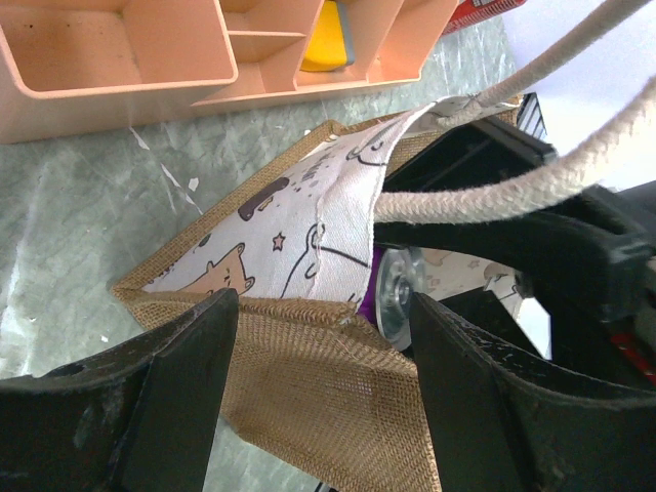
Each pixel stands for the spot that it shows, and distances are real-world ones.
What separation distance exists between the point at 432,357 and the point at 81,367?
0.283 ft

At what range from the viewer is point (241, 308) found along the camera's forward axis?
6.09 inches

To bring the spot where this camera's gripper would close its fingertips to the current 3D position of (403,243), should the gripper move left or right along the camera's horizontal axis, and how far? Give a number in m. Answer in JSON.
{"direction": "right", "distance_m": 0.027}

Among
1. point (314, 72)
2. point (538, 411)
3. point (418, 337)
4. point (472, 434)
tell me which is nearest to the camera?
point (538, 411)

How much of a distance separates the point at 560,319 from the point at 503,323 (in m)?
0.045

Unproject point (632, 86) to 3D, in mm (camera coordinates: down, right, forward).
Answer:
(-263, 496, 644)

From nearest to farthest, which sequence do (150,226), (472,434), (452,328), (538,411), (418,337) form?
1. (538,411)
2. (472,434)
3. (452,328)
4. (418,337)
5. (150,226)

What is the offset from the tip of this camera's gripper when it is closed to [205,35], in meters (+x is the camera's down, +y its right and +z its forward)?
(-0.115, -0.056, 0.030)

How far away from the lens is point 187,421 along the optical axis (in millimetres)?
101

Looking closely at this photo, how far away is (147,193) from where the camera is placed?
0.772ft

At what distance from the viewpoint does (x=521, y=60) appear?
0.676 meters

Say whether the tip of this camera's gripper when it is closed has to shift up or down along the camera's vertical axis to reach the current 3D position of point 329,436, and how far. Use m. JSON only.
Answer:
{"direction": "down", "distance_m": 0.072}

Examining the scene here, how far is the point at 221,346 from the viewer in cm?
12.7

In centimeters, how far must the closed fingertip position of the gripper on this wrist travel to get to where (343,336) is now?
1.8

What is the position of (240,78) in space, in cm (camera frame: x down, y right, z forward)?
(-11.4, -5.8, 26.6)

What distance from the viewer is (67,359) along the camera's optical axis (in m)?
0.207

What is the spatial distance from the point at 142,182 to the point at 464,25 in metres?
0.380

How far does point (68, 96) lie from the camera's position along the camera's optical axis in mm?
132

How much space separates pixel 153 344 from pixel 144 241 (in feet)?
0.519

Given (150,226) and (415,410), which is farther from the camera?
(150,226)

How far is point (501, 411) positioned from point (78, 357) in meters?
0.218

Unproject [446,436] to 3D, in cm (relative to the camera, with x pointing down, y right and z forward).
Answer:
(4.5, 2.9, 9.6)

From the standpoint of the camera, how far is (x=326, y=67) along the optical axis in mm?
285

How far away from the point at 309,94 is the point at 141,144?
0.118 m

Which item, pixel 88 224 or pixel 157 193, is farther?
pixel 157 193

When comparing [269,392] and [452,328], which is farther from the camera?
[269,392]

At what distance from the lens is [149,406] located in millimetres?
80
